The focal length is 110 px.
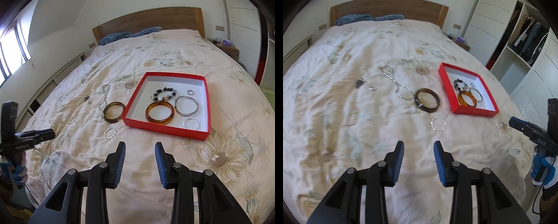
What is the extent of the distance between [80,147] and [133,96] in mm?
221

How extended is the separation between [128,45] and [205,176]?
1225 millimetres

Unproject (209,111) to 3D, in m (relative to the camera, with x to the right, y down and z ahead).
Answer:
(0.166, -0.004, 0.205)

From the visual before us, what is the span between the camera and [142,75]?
1.416 ft

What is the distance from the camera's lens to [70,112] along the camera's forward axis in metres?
0.42

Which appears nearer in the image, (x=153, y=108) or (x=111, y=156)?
(x=111, y=156)

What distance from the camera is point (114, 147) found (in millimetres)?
249

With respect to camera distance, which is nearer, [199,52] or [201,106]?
[201,106]

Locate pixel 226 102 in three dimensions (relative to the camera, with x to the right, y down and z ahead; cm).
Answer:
(25.2, -3.2, 22.7)

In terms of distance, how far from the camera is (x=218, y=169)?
14.2cm

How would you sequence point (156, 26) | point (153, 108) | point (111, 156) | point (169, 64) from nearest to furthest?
point (111, 156)
point (153, 108)
point (169, 64)
point (156, 26)

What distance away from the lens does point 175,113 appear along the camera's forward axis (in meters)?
0.27

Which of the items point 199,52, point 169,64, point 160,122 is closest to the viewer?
point 160,122

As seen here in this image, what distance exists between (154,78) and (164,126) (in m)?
0.21

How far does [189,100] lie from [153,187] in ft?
0.80

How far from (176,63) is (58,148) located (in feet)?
2.06

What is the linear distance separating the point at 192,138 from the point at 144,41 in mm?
1123

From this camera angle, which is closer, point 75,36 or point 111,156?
point 111,156

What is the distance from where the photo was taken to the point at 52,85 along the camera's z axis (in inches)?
51.53

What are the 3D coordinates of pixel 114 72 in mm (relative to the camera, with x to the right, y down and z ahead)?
(-130, -219, 560)

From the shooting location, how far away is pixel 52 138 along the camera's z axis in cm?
18.6

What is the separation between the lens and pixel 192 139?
210 mm

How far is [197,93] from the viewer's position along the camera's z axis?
0.954ft
